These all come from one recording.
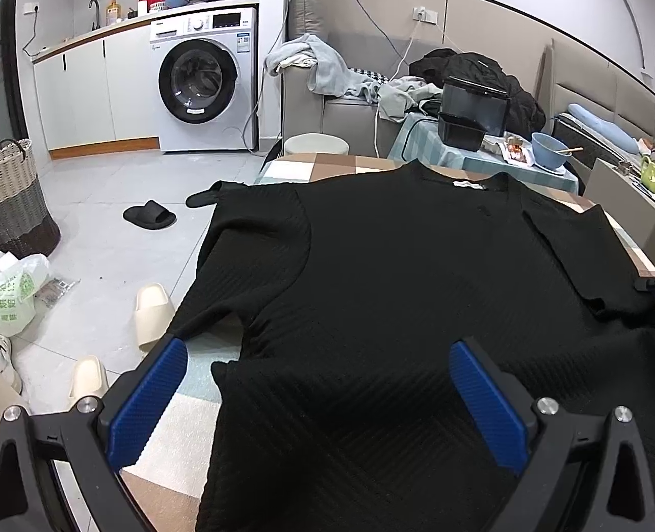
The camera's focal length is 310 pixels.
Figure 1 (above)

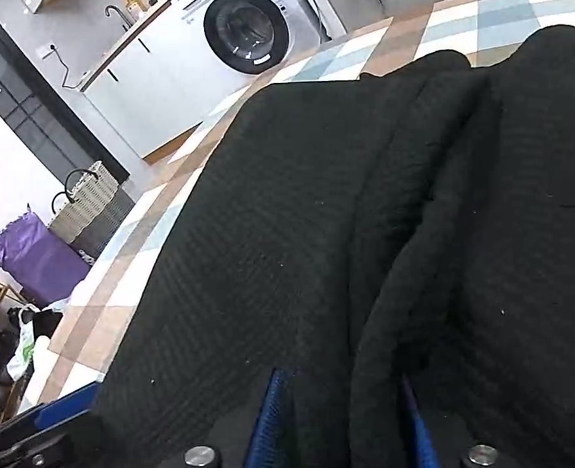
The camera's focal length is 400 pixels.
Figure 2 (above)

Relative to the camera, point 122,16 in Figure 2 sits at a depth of 2.9 m.
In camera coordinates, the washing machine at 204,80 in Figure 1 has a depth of 1.7 m.
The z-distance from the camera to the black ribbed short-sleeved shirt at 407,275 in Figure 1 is 0.3 m.
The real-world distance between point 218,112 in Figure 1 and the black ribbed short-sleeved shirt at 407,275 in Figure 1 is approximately 1.8 m.
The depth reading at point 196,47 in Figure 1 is 1.4 m.
